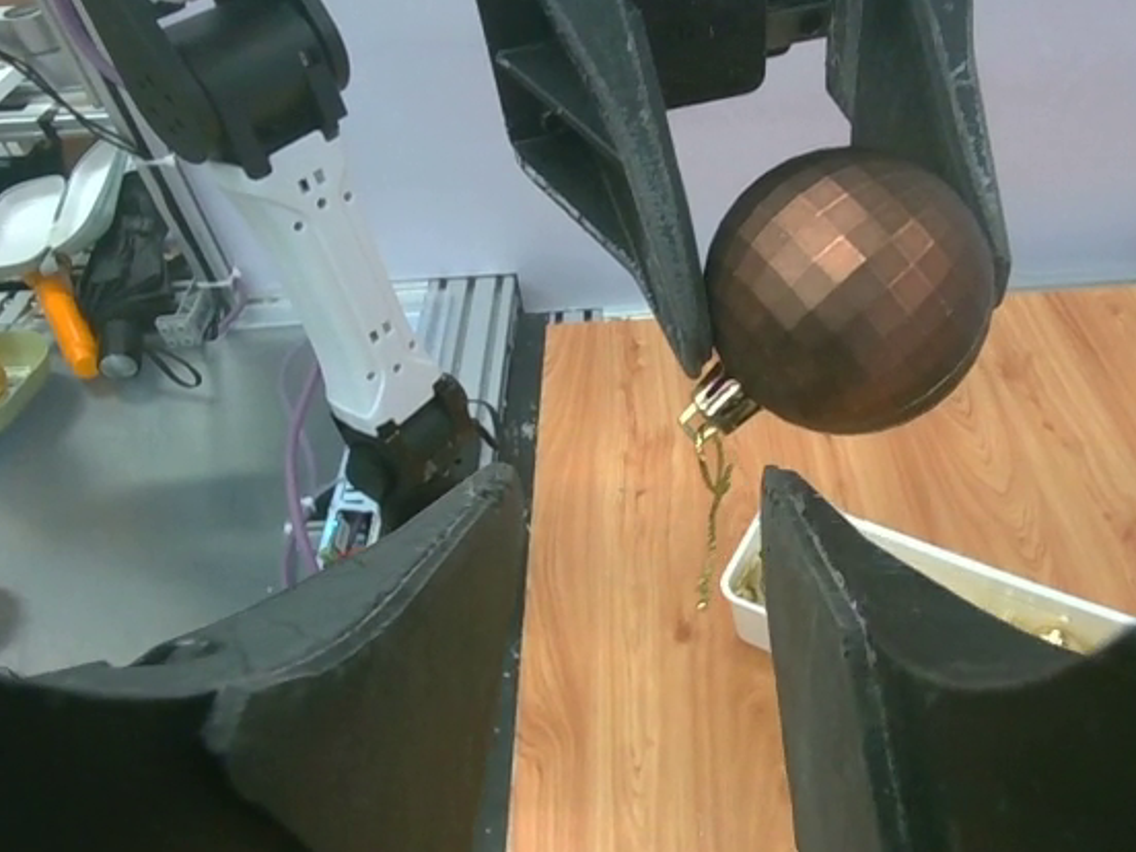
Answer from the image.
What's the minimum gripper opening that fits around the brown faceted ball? Roughly 4.5 centimetres.
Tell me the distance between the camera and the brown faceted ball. About 12.8 centimetres.
